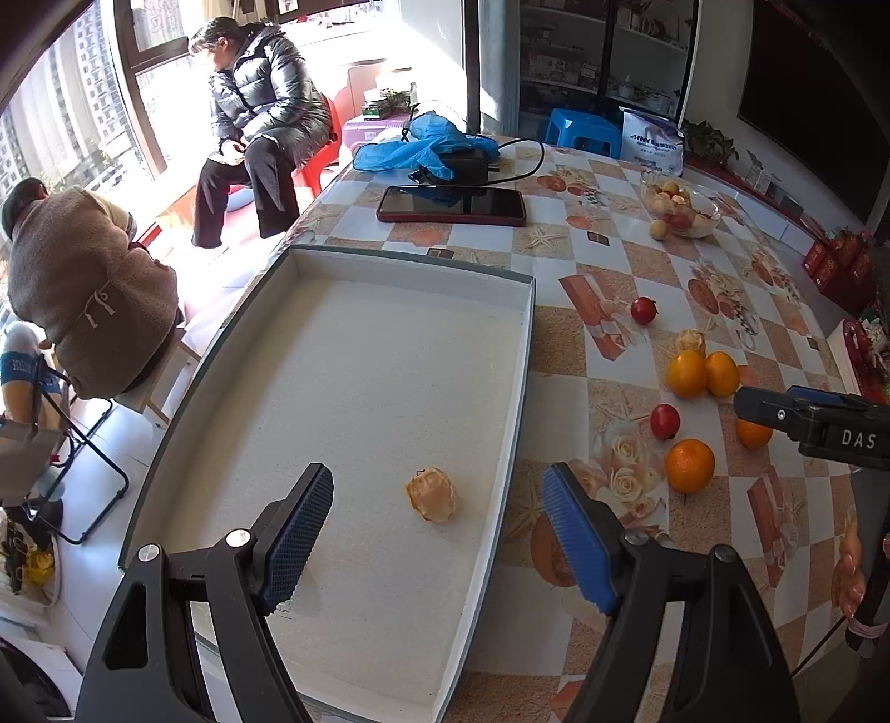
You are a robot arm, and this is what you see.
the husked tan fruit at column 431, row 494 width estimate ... 2 centimetres
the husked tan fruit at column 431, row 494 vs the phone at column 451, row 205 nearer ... the husked tan fruit
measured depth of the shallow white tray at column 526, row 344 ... 20 centimetres
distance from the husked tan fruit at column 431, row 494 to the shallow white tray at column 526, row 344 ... 11 centimetres
